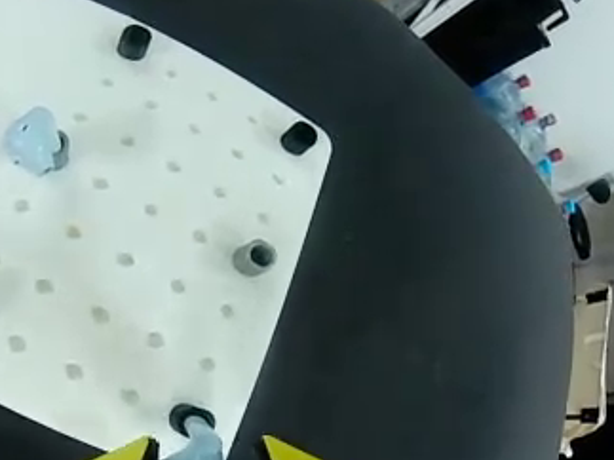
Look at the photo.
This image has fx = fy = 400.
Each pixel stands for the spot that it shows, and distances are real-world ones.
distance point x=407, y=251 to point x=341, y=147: 0.065 m.
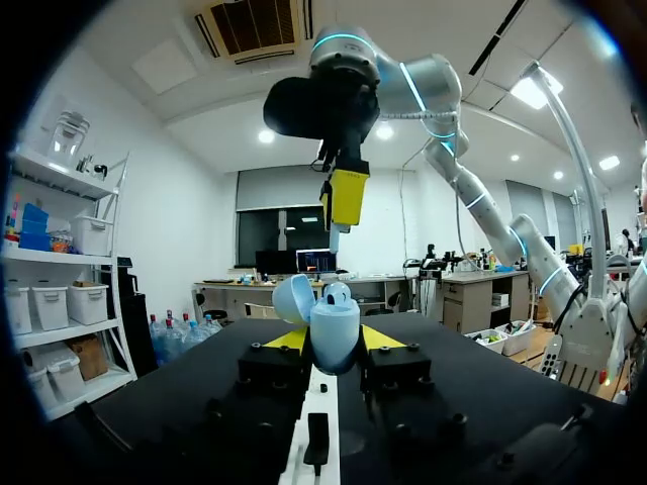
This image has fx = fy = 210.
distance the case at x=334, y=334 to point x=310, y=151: 2.896 m.
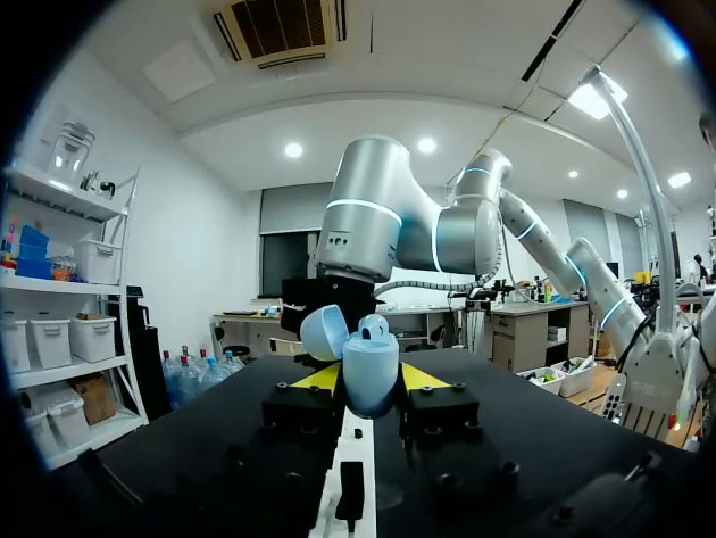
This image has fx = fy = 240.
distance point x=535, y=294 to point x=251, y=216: 3.852 m.
